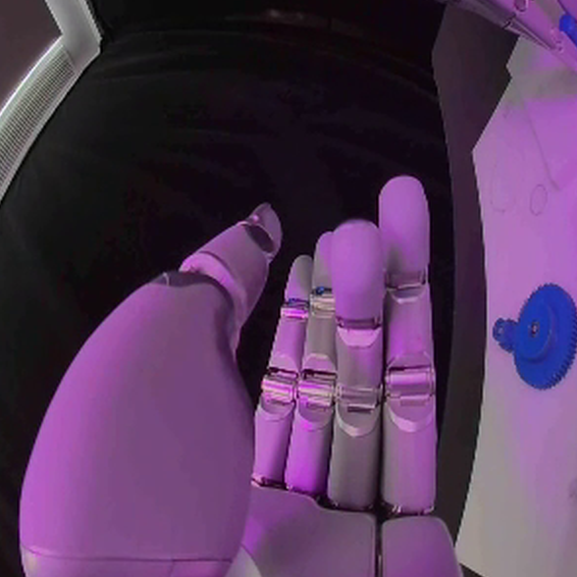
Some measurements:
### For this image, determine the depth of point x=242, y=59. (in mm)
Roughly 898 millimeters from the viewpoint.

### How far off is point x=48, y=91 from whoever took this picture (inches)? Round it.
Looks like 34 inches.

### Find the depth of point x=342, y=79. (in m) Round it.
0.87 meters.

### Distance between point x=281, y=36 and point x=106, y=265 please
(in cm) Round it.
It's about 99 centimeters.

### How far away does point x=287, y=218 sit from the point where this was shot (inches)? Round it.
That's 27 inches.

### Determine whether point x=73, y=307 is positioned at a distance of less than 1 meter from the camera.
Yes

